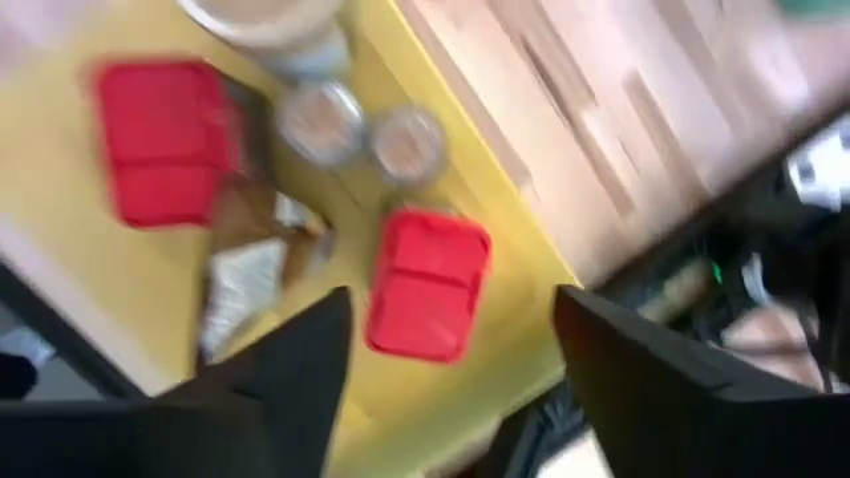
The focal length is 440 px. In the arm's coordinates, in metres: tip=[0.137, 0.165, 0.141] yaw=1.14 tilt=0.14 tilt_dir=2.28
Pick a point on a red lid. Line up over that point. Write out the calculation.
Red lid: at (434, 246)
Going straight down, the gripper lands at: (437, 241)
Offset right in the picture ~ 0.000 m
Offset up in the picture ~ -0.001 m
Picture right, in the arm's axes = (cos(yaw), sin(yaw)) = (cos(1.14), sin(1.14)) = (0.418, 0.909)
Picture up, in the arm's axes = (-sin(yaw), cos(yaw)) = (-0.909, 0.418)
Move = offset right * picture right + offset up * picture up = 0.000 * (0.418, 0.909) + (-0.001) * (-0.909, 0.418) = (0.001, 0.000) m
New position = tip + move = (0.137, 0.165) + (0.001, 0.000) = (0.138, 0.165) m
Distance to move = sqrt(0.001**2 + 0.000**2) = 0.001 m
Lined up before the move (within 0.02 m)? 0.001 < 0.02, so yes
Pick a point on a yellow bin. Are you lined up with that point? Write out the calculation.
Yellow bin: at (420, 406)
Going straight down, the gripper lands at: (437, 241)
Offset right in the picture ~ -0.002 m
Offset up in the picture ~ -0.132 m
Picture right, in the arm's axes = (cos(yaw), sin(yaw)) = (cos(1.14), sin(1.14)) = (0.418, 0.909)
Picture up, in the arm's axes = (-sin(yaw), cos(yaw)) = (-0.909, 0.418)
Move = offset right * picture right + offset up * picture up = -0.002 * (0.418, 0.909) + (-0.132) * (-0.909, 0.418) = (0.119, -0.057) m
New position = tip + move = (0.137, 0.165) + (0.119, -0.057) = (0.256, 0.108) m
Distance to move = sqrt(0.119**2 + (-0.057)**2) = 0.132 m
Lined up (within 0.02 m)? 0.132 >= 0.02, so no
